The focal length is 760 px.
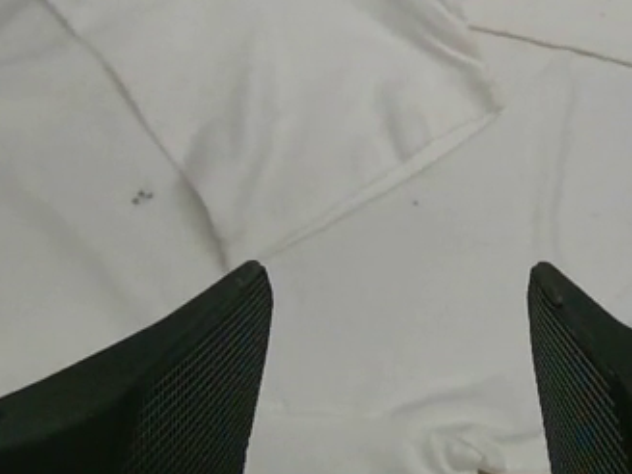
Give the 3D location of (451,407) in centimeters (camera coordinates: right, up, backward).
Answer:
(6.8, -8.5, -37.7)

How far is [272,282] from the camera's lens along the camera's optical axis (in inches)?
14.37

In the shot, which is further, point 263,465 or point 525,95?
point 525,95

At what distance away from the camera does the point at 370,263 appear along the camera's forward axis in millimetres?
382

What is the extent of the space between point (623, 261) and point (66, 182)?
302 millimetres

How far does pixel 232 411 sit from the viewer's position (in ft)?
0.413

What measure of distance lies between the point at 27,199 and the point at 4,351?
64mm

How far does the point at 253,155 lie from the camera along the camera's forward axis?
1.231 ft

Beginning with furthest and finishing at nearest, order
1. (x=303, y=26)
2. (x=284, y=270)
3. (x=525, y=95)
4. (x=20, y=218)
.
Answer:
(x=525, y=95) > (x=303, y=26) > (x=284, y=270) > (x=20, y=218)

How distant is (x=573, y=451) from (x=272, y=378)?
25.8cm

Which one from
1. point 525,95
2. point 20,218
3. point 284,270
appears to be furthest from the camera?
point 525,95

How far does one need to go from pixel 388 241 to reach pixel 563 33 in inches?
7.36

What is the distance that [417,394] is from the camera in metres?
0.374

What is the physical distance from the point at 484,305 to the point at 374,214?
0.076 meters

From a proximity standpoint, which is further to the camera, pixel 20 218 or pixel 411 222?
pixel 411 222

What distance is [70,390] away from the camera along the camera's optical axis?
0.092m

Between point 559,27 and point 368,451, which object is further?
point 559,27

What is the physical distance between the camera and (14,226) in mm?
339

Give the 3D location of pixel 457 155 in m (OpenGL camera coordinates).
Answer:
(0.078, 0.045, -0.409)

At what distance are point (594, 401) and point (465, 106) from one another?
342 mm

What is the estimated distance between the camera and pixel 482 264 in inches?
15.74

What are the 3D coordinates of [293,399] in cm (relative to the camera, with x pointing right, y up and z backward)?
(-0.9, -7.4, -35.6)

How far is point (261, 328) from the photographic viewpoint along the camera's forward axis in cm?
14.5
